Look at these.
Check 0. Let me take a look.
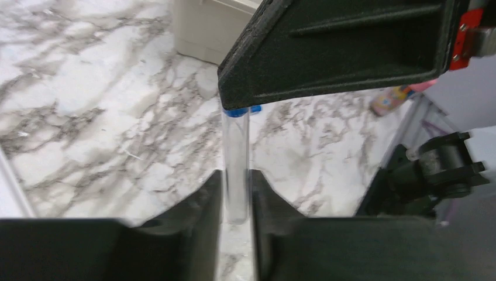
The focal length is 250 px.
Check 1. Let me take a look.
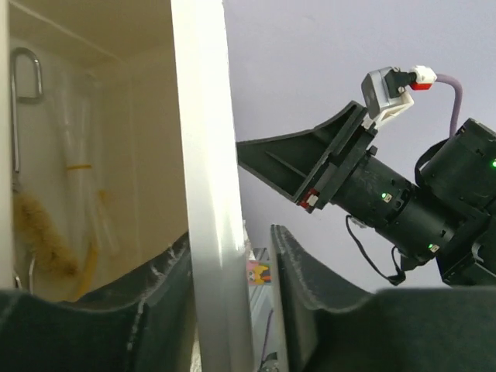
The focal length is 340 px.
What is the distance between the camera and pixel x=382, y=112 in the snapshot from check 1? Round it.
Its depth is about 11 inches.

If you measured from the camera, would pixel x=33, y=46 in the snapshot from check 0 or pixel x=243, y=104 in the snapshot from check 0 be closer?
Pretty sure it's pixel x=243, y=104 in the snapshot from check 0.

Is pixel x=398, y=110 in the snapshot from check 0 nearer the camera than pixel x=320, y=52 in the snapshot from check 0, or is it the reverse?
It looks like pixel x=320, y=52 in the snapshot from check 0 is nearer.

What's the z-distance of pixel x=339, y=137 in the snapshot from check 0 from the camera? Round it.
Its depth is about 19 inches.

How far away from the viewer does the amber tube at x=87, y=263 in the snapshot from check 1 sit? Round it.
13 inches or so.

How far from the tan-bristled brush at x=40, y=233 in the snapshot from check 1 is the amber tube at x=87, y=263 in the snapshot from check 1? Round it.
It comes to 2 inches.

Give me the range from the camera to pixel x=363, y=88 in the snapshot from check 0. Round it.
That's 4 inches.

